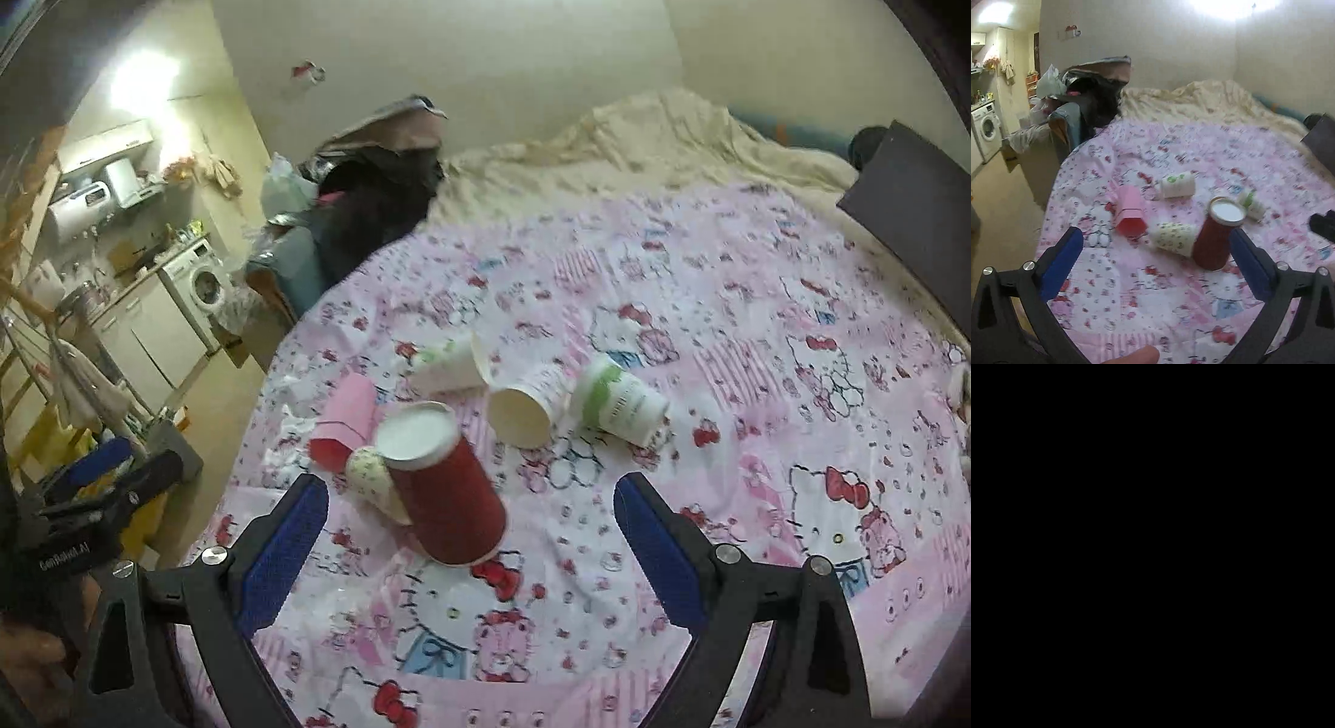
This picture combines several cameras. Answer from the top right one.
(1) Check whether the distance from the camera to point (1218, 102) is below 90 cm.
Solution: no
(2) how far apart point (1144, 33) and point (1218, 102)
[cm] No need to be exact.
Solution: ~98 cm
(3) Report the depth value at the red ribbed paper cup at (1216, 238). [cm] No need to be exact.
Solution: ~26 cm
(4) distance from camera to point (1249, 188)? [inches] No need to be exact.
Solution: ~19 in
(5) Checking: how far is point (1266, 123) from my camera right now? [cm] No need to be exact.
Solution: ~99 cm
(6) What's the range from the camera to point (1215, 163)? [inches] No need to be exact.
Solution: ~24 in
